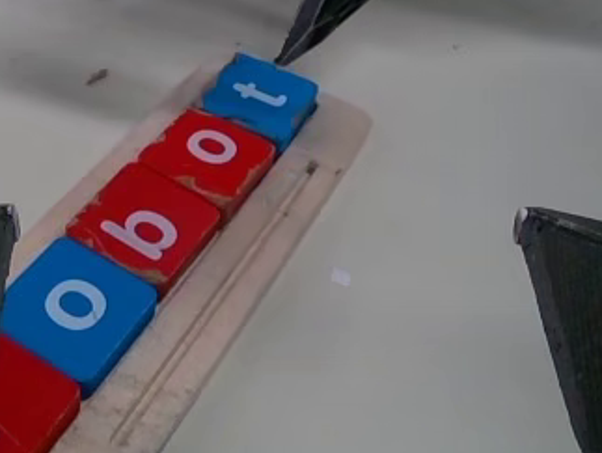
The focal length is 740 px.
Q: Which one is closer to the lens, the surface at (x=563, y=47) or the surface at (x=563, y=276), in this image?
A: The surface at (x=563, y=276).
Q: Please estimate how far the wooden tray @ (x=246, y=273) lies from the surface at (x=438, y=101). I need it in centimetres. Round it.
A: 11 centimetres.
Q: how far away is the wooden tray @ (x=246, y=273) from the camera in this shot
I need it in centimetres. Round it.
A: 20 centimetres.
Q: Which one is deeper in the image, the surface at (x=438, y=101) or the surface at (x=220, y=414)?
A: The surface at (x=438, y=101).
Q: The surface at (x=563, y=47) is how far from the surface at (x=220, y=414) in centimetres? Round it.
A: 21 centimetres.
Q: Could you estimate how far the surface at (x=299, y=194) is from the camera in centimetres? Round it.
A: 22 centimetres.
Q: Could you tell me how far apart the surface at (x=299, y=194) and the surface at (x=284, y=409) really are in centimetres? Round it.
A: 7 centimetres.
